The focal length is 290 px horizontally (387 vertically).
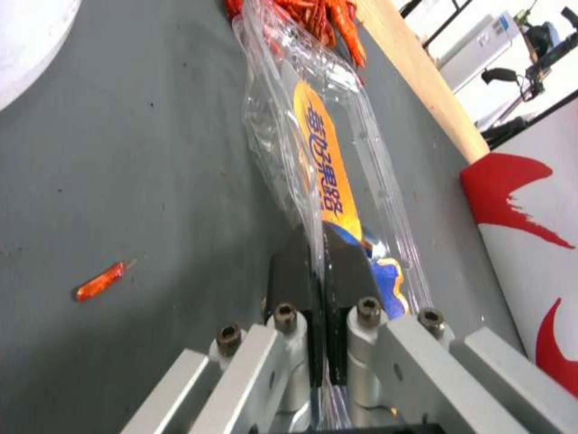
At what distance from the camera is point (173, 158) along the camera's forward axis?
0.122 meters

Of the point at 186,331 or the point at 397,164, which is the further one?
the point at 397,164

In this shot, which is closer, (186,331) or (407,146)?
(186,331)

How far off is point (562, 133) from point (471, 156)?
233 mm

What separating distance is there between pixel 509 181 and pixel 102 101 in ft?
1.534

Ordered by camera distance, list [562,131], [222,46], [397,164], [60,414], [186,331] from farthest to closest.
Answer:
1. [562,131]
2. [397,164]
3. [222,46]
4. [186,331]
5. [60,414]

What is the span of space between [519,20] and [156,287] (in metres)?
3.406

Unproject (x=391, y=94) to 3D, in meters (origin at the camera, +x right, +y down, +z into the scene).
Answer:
(0.130, -0.117, 0.368)

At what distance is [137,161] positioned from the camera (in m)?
0.111

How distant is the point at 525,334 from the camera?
1.208 feet

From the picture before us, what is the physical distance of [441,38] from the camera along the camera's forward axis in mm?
2768

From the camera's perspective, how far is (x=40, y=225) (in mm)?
84

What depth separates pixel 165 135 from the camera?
0.124 m

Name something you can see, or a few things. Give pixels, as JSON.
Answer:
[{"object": "container", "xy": [313, 138]}]

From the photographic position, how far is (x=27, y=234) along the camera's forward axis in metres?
0.082

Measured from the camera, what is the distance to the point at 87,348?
83mm

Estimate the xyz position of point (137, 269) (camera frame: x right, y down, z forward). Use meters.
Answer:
(-0.051, 0.013, 0.099)

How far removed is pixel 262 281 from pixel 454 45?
3336 millimetres
